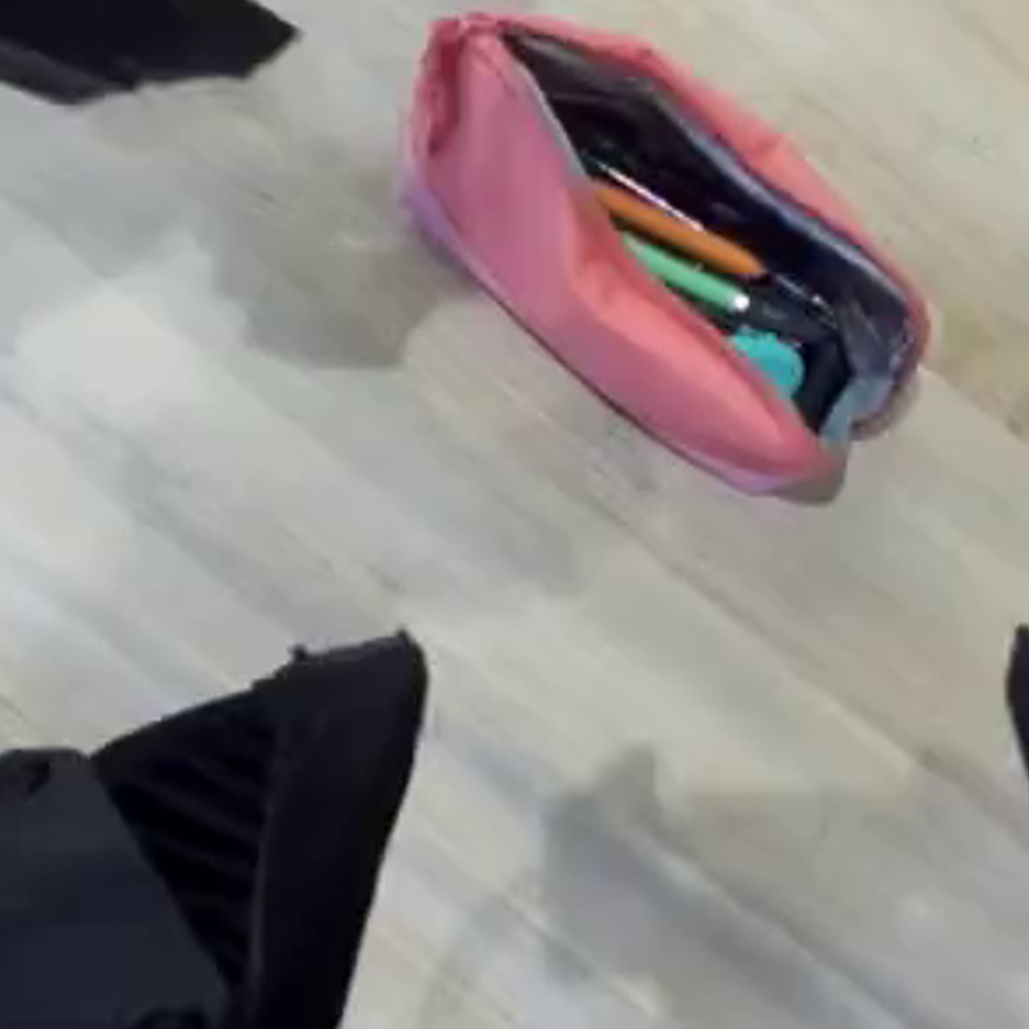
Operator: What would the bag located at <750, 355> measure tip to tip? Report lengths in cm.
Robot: 22.2 centimeters or so.
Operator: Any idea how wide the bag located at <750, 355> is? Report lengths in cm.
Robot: Maybe 11.3 centimeters.
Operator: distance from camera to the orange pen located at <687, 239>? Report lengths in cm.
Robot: The orange pen located at <687, 239> sits about 50.1 centimeters away.
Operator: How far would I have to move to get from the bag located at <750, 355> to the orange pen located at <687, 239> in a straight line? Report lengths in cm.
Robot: It's about 5.1 centimeters.
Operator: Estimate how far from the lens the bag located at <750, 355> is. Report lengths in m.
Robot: 0.505 meters from the camera.
